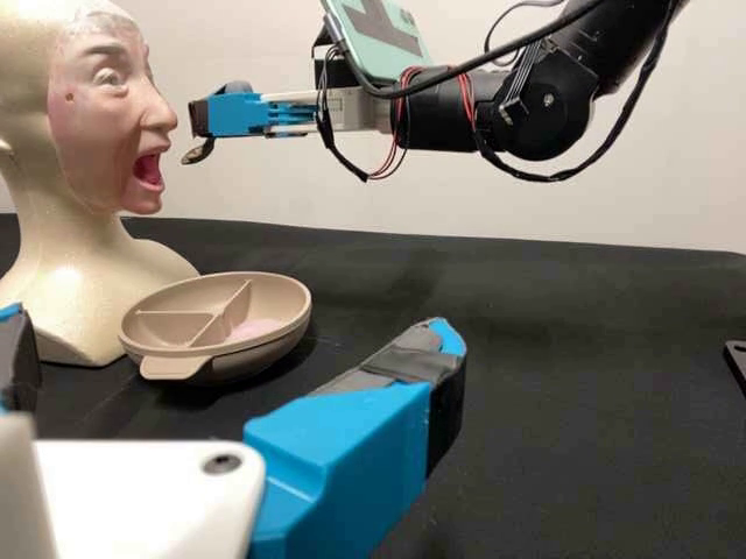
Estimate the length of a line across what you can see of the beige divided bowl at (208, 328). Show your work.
Real span ~ 16.2 cm
Edge pixels: (121, 327), (307, 327)
Span in the image = 307 - 121 = 186 px
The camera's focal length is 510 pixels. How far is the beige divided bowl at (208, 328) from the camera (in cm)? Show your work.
Depth = focal length * real span / span in the image = 510 * 16.2 / 186 = 44.4 cm
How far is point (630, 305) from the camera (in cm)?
52.1
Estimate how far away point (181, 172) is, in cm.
84.7
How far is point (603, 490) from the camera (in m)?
0.321
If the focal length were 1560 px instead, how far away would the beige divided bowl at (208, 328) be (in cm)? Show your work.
Depth = focal length * real span / span in the image = 1560 * 16.2 / 186 = 135.9 cm
